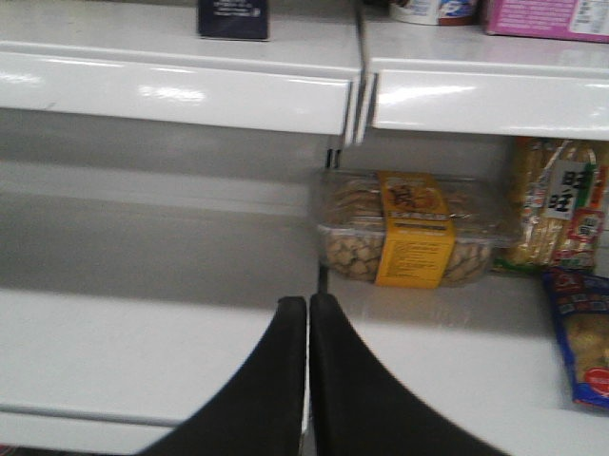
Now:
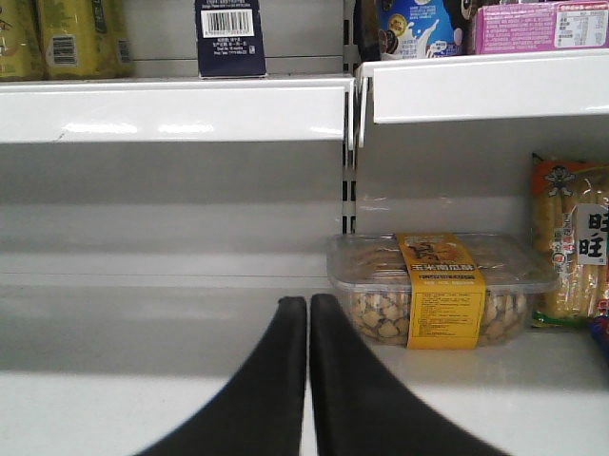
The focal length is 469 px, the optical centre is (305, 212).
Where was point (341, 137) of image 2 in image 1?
[339, 133]
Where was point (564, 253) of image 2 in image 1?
[534, 206]
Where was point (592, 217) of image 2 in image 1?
[567, 174]
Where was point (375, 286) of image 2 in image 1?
[352, 231]
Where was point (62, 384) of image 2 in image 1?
[49, 300]
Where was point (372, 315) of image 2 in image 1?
[346, 255]
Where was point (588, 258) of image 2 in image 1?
[555, 212]
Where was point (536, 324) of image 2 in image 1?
[494, 268]
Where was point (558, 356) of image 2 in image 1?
[509, 300]
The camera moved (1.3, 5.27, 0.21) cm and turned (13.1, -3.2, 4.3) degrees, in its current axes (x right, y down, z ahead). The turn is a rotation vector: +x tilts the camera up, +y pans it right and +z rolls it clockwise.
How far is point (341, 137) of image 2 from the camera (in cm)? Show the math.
In image 1: (339, 133)
Lens distortion: small
With the camera's turn undone = (339, 133) rotated by (-13.1, 3.2, -4.3) degrees = (363, 238)
Parallax in y = 238 - 137 = 101 px
Pixels from centre = 238 - 212 = 26 px
Depth = (focal length · move down - pixels from centre · move ahead) / parallax = (469 · 5.27 - 26 · 0.21) / 101 = (2471.63 - 5.46) / 101 = 2466.17 / 101 = 24.4 cm
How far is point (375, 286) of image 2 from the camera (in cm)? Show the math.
In image 1: (352, 231)
Lens distortion: small
With the camera's turn undone = (352, 231) rotated by (-13.1, 3.2, -4.3) degrees = (386, 337)
Parallax in y = 337 - 286 = 51 px
Pixels from centre = 337 - 212 = 125 px
Depth = (focal length · move down - pixels from centre · move ahead) / parallax = (469 · 5.27 - 125 · 0.21) / 51 = (2471.63 - 26.25) / 51 = 2445.38 / 51 = 47.9 cm
